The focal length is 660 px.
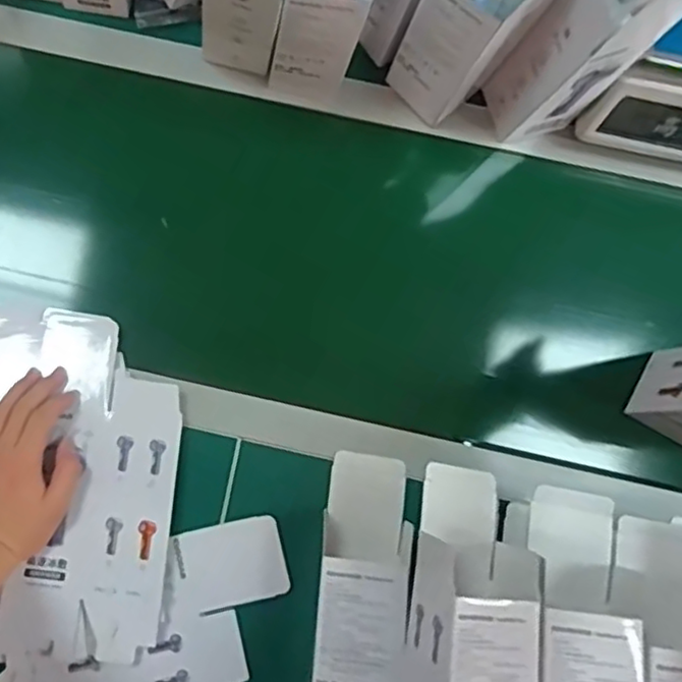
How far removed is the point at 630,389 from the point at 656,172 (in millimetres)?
231

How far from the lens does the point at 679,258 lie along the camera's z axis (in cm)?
120.0

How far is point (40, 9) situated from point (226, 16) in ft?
0.780

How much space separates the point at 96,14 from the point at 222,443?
1.549ft

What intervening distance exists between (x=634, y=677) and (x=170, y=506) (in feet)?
1.196

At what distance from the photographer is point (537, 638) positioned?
1.682 feet

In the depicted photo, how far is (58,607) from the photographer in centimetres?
54.6

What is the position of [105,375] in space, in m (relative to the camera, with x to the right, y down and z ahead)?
(-0.226, 0.032, 0.587)

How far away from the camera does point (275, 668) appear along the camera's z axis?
595 millimetres

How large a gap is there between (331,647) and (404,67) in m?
0.537

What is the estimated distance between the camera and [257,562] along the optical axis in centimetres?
60.3

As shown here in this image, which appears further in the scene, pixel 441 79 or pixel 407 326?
pixel 407 326

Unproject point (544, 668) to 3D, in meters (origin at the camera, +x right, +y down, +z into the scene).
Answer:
(0.130, 0.225, 0.511)

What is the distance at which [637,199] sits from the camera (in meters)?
1.231

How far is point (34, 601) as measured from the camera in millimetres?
541

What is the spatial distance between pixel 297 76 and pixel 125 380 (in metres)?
0.346

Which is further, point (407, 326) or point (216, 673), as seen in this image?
point (407, 326)

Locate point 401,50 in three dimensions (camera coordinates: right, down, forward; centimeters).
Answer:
(5.1, -28.7, 65.5)

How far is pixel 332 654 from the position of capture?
545mm

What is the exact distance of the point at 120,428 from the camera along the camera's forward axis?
0.578m
